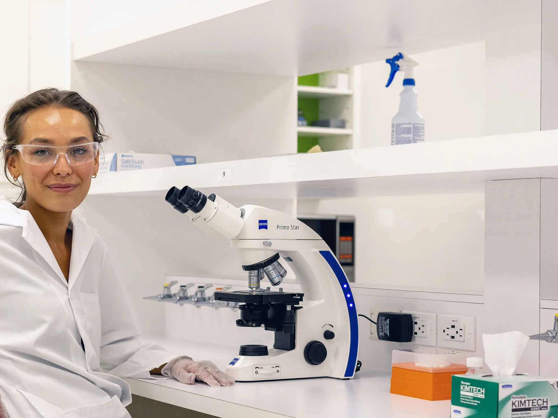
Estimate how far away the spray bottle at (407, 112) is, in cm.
184.2
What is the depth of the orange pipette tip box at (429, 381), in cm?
156.2
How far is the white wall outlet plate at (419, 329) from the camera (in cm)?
183.2
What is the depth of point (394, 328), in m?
1.84
